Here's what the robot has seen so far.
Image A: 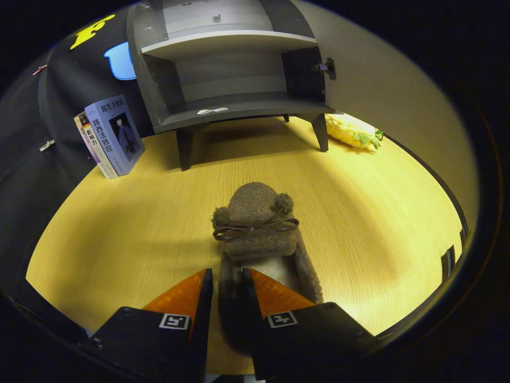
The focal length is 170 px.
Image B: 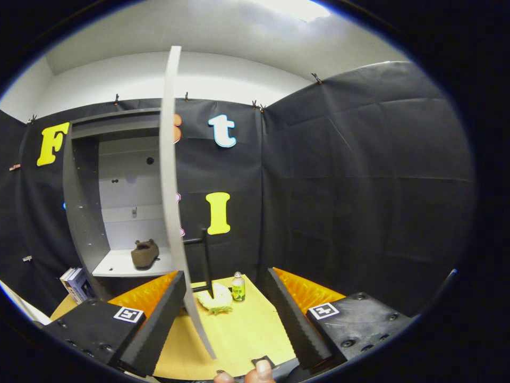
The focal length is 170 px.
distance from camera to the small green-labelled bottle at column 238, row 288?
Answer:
656 mm
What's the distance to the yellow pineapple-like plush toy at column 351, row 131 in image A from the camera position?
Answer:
370 mm
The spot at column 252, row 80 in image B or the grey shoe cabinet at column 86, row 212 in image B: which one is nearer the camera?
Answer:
the grey shoe cabinet at column 86, row 212 in image B
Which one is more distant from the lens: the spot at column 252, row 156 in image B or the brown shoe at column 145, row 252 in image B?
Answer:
the spot at column 252, row 156 in image B
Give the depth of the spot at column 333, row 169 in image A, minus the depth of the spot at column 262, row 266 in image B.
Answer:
-855 mm
